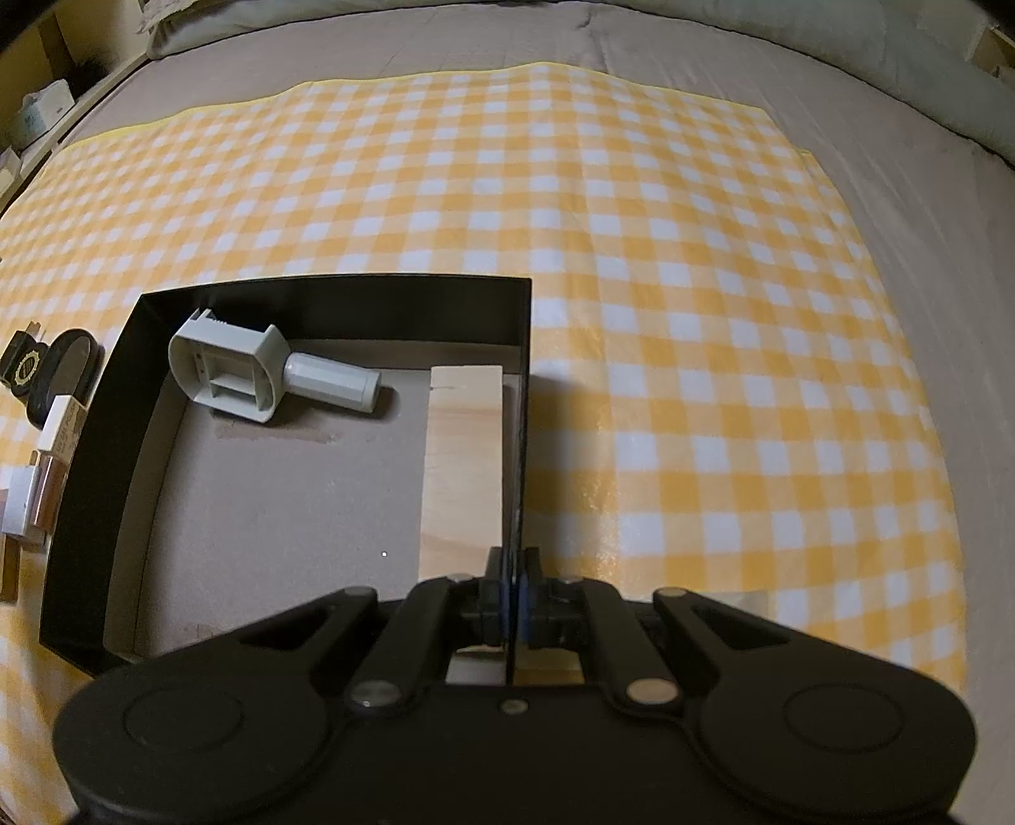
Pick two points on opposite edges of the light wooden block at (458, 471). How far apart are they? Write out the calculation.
Physical size ≈ 3.2 cm
Endpoints: (424, 470), (502, 473)
Apparent size = √((502 - 424)² + (473 - 470)²) = 78 px
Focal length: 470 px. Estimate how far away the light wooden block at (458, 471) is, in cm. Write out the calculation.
Depth = focal length × physical size / apparent size = 470 × 3.2 / 78 = 19.3 cm
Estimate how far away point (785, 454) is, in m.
0.218
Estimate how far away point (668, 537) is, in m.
0.199
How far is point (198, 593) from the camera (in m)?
0.180
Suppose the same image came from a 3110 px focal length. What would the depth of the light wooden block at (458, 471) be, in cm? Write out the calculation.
Depth = focal length × physical size / apparent size = 3110 × 3.2 / 78 = 127.6 cm
